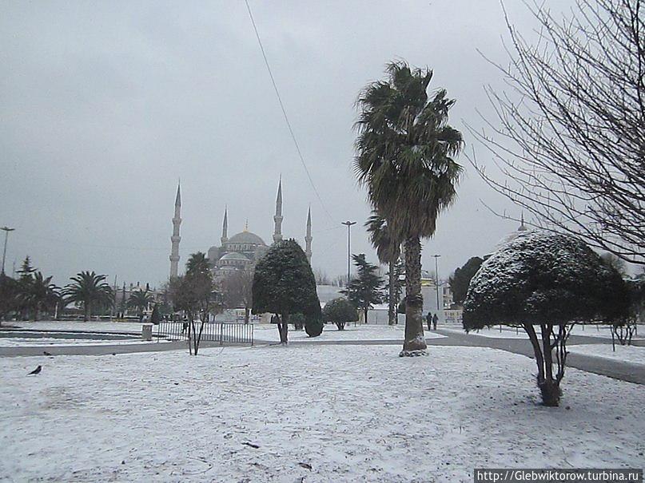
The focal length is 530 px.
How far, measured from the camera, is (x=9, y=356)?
14867 millimetres

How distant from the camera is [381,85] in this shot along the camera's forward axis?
619 inches

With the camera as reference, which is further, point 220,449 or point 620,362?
point 620,362

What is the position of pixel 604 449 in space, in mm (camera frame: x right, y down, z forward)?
(2999, 2209, 5660)

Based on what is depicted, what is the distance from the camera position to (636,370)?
505 inches

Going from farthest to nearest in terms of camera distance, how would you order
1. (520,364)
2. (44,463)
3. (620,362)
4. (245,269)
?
(245,269)
(620,362)
(520,364)
(44,463)

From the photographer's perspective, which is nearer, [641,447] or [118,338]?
[641,447]

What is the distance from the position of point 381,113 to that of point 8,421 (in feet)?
37.8

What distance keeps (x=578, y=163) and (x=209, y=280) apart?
37053mm

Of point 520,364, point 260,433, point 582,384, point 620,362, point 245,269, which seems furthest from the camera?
point 245,269

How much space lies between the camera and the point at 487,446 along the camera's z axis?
19.1ft

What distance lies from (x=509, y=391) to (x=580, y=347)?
12.7 metres

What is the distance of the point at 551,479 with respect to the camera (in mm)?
4902

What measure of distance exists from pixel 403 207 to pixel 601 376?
602cm

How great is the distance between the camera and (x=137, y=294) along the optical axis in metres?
73.0

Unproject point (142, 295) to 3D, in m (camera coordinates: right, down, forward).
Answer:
(-24.08, 7.28, 71.31)

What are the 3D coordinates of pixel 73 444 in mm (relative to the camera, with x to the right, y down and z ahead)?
(-2671, 2182, 5723)

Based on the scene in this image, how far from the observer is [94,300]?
175 feet

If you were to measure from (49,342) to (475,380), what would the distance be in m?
19.4

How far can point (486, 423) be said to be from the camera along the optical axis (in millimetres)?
6789

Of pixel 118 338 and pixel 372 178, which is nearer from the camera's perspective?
pixel 372 178

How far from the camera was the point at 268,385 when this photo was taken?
930 centimetres

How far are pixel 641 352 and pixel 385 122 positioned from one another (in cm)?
1133
